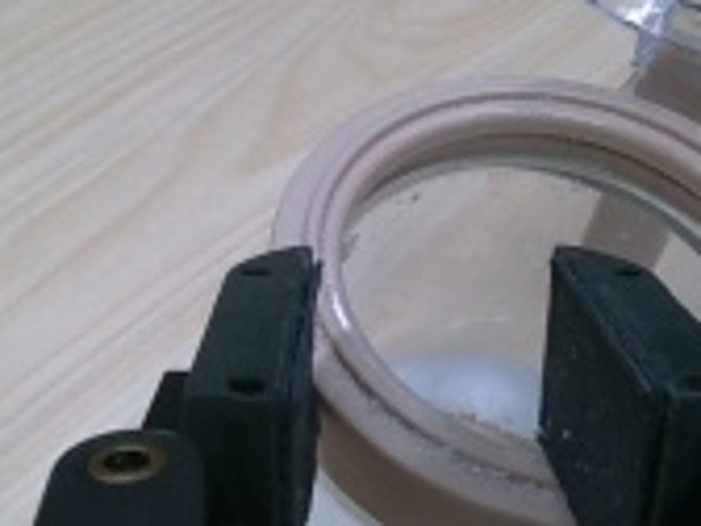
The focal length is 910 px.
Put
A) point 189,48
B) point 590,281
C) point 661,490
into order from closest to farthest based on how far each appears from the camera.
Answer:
1. point 661,490
2. point 590,281
3. point 189,48

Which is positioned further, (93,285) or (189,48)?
(189,48)

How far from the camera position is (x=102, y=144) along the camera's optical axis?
0.268 meters

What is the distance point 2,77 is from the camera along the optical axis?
0.285 meters

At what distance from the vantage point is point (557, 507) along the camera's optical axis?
3.80 inches

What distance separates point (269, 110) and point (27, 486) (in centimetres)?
13.6

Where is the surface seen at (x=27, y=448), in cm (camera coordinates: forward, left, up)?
(20.2, 7.2, -4.2)

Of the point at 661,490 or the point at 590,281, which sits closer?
the point at 661,490

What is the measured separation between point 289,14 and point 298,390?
0.251 meters

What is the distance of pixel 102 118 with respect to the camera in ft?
0.904

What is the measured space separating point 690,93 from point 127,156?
16.8 centimetres

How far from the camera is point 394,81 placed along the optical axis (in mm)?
295

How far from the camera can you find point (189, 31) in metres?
0.306

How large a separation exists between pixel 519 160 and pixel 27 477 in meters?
0.130

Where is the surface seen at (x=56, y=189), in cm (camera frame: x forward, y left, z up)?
(25.6, 8.2, 2.0)

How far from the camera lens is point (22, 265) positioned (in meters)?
0.237

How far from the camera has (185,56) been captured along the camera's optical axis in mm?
298

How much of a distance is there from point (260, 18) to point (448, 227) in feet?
0.633

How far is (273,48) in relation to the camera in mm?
302

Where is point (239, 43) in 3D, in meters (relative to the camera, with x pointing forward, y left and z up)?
(0.303, 0.036, 0.071)

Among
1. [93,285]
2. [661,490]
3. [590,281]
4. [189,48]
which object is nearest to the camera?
[661,490]
